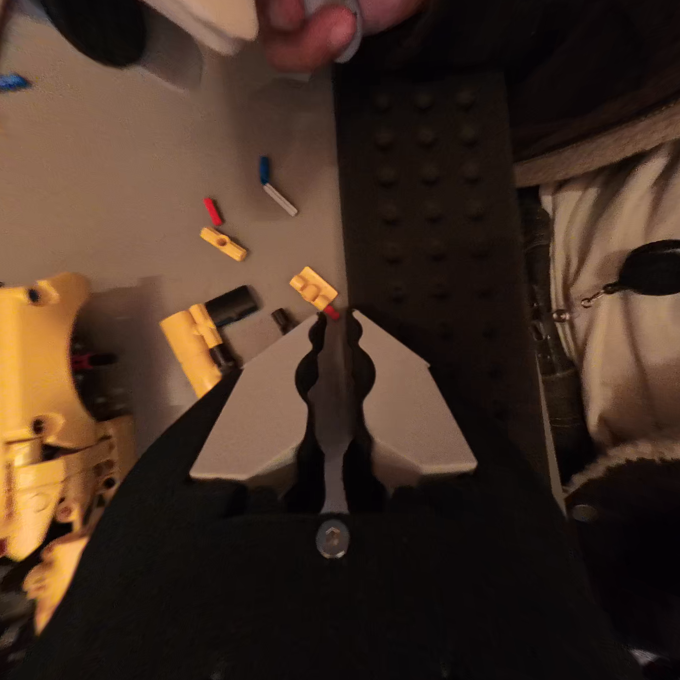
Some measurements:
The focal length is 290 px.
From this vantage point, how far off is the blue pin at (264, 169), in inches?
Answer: Approximately 6.4 inches
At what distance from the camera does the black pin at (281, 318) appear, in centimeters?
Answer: Approximately 15.4 centimeters
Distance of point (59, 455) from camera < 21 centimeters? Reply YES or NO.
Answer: YES
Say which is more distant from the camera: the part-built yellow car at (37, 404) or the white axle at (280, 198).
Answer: The white axle
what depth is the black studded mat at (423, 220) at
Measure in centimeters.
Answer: Approximately 15.5 centimeters
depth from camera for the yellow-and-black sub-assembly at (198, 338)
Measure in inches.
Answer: Approximately 5.9 inches
